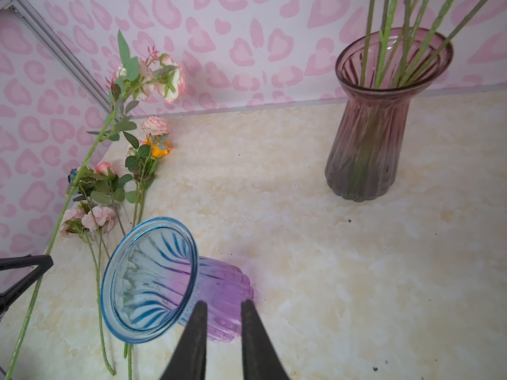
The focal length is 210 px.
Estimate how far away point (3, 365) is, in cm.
45.8
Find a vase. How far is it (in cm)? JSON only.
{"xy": [366, 147], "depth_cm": 28.2}
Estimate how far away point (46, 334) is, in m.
0.459
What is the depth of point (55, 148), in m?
0.679
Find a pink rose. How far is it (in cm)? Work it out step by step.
Position in the image: (155, 125)
Edges: (140, 125), (168, 125)
Size in the image = 168 − 140 = 28 px
Actual size ≈ 7.1 cm
Depth = focal length × actual size ÷ size in the image = 210 × 7.1 ÷ 28 = 53.2 cm
